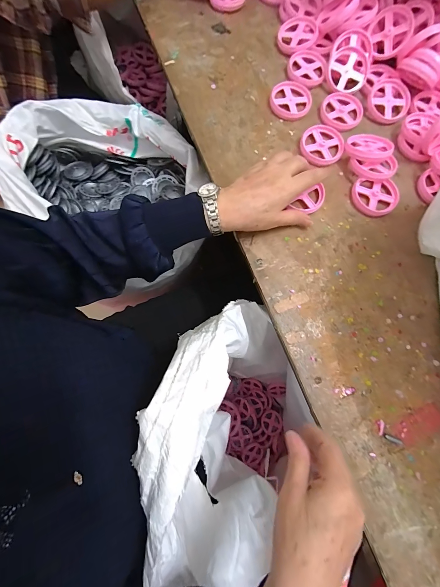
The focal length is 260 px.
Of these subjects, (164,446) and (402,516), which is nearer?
(164,446)

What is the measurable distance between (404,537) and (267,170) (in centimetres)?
44.0

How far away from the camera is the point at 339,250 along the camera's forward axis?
356 millimetres

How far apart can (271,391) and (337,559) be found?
0.57 meters

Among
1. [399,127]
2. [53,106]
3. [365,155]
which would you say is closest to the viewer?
[365,155]

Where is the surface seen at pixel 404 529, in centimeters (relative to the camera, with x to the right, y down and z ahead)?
(19.9, 25.6, 27.7)

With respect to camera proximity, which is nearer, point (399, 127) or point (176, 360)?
point (176, 360)

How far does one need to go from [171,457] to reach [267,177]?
0.32 m

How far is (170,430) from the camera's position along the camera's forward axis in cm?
24.8

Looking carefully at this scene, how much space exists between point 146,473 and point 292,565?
0.14m

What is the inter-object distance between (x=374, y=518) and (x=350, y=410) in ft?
0.36

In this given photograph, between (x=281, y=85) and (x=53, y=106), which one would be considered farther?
(x=53, y=106)

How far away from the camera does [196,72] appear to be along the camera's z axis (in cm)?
41.9

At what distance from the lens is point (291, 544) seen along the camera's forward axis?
0.21 metres

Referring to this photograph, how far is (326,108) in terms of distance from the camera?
0.41 m

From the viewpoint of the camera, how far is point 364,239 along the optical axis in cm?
36.2

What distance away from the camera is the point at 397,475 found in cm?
29.2

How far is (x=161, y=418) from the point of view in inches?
9.85

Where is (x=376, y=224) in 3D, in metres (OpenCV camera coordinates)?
(0.225, -0.099, 0.369)

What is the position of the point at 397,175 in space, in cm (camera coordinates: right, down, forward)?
(27.0, -18.0, 38.9)

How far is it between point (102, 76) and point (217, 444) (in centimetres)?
75.8

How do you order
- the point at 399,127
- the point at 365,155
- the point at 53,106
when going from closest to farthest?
the point at 365,155, the point at 399,127, the point at 53,106

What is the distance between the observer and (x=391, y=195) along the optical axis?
37.3 cm
